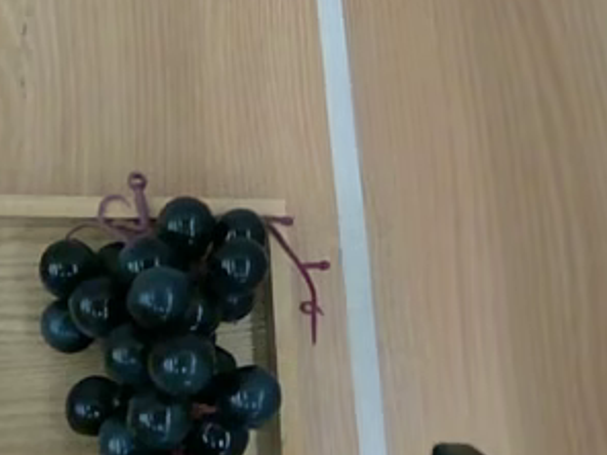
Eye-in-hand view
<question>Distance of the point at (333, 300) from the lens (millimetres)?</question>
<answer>335</answer>
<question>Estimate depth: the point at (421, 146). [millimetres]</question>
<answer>364</answer>
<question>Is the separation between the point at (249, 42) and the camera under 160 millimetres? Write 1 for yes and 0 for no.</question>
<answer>0</answer>
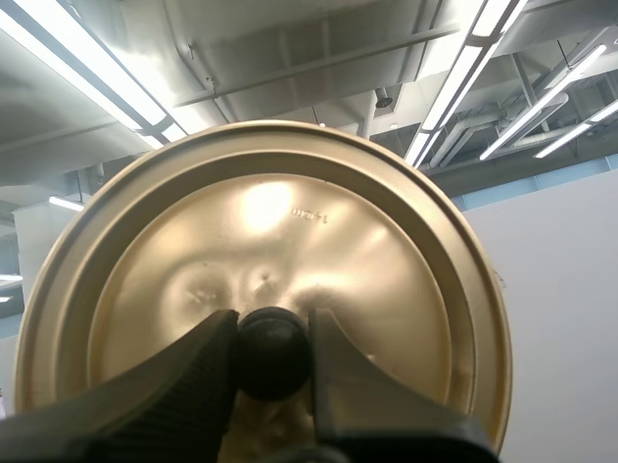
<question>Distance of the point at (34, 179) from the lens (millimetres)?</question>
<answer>2737</answer>
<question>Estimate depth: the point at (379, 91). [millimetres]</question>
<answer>2822</answer>
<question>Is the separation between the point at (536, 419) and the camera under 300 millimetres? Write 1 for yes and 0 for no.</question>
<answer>0</answer>
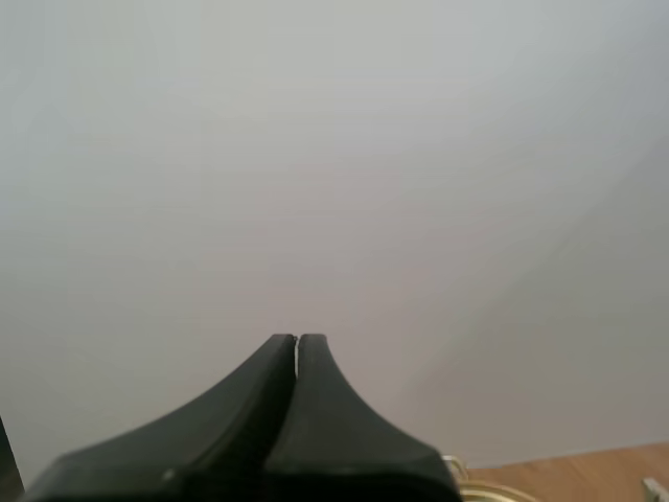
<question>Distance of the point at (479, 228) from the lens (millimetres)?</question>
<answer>497</answer>
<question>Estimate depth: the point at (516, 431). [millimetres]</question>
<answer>530</answer>
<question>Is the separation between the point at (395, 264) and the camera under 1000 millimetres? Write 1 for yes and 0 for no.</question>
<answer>1</answer>
